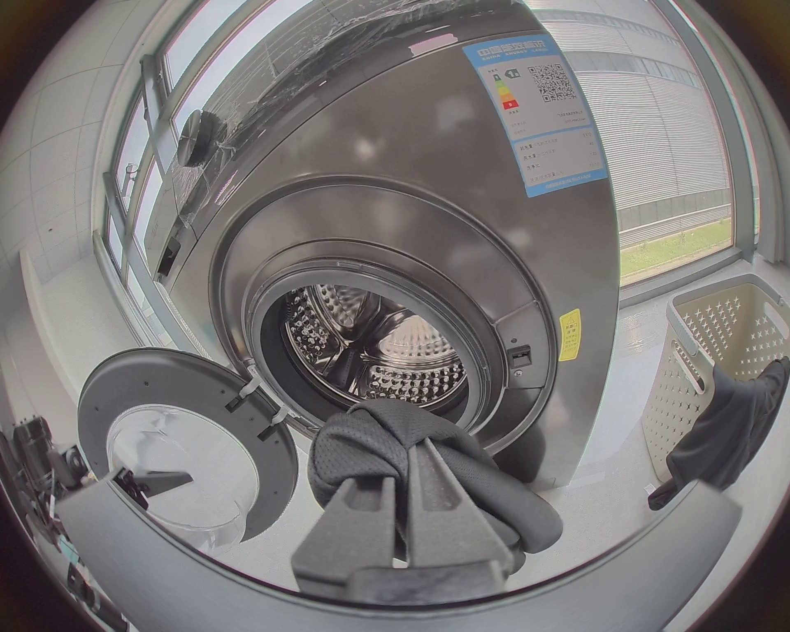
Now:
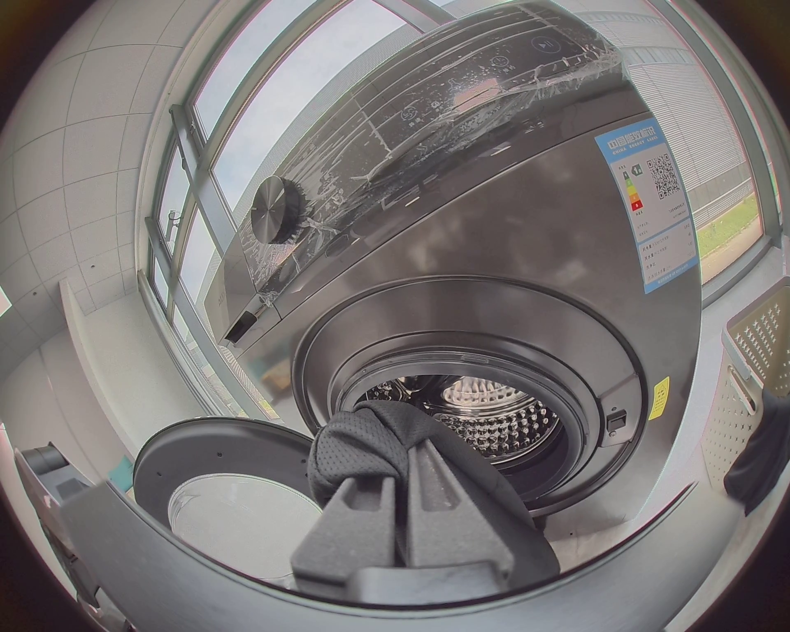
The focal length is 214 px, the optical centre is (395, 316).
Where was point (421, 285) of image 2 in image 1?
[301, 192]
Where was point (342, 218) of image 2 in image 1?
[239, 136]
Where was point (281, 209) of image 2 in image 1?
[196, 135]
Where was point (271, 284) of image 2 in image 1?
[189, 206]
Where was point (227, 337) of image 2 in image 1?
[160, 270]
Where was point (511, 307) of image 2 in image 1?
[383, 210]
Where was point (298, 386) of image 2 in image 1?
[216, 309]
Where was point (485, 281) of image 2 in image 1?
[354, 182]
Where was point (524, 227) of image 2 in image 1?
[388, 127]
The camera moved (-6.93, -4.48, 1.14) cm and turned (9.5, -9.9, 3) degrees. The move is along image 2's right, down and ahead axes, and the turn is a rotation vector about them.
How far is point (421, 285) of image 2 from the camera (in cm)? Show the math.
In image 1: (301, 192)
Lens distortion: too large to triangulate
Depth ≈ 15.7 cm
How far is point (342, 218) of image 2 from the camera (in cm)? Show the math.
In image 1: (239, 136)
Lens distortion: too large to triangulate
Depth ≈ 14.3 cm
